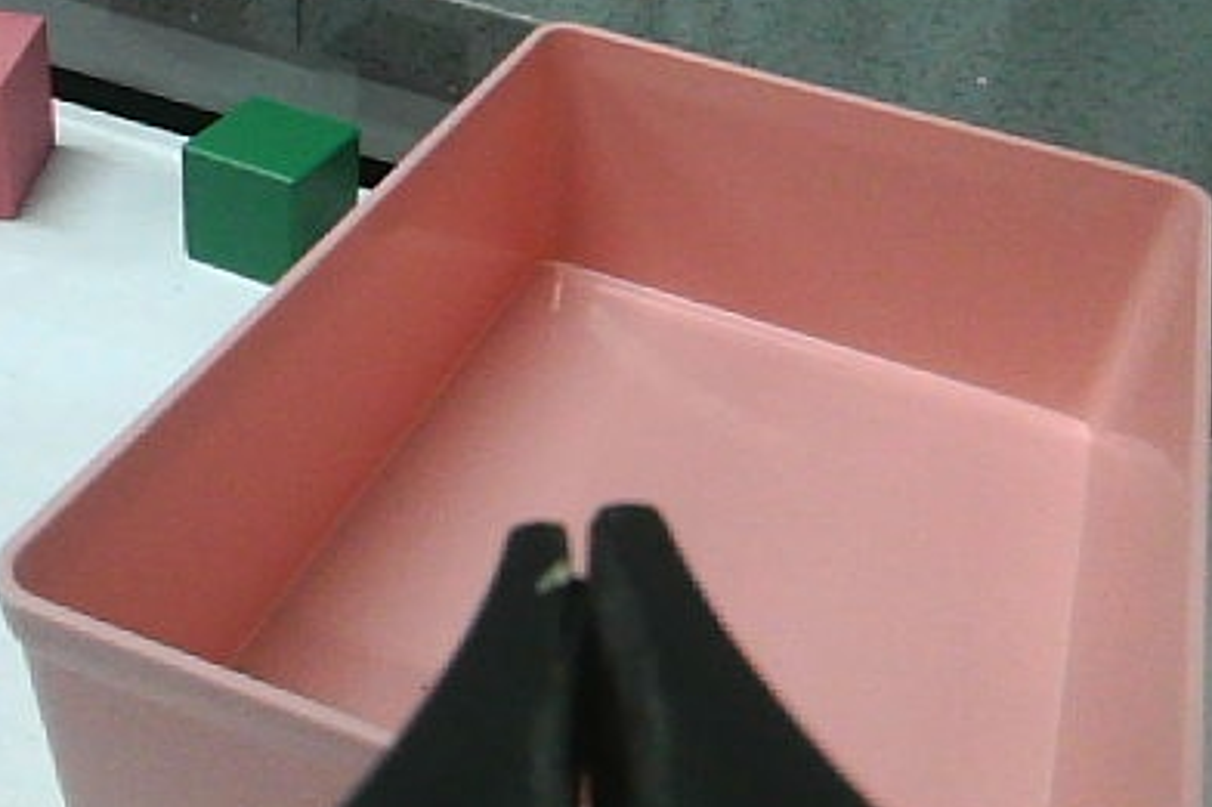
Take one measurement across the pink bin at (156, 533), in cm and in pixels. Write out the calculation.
Actual size: about 25.8 cm
Edge pixels: (94, 464), (1205, 530)
Size in pixels = sqrt((1205 - 94)^2 + (530 - 464)^2) = 1113 px
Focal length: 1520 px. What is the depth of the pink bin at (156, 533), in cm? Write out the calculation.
Distance from the camera = focal length * actual size / size in pixels = 1520 * 25.8 / 1113 = 35.2 cm
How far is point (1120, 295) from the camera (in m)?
0.52
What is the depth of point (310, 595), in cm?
43.4
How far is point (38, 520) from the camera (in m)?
0.32
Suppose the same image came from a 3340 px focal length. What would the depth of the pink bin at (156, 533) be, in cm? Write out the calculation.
Distance from the camera = focal length * actual size / size in pixels = 3340 * 25.8 / 1113 = 77.4 cm
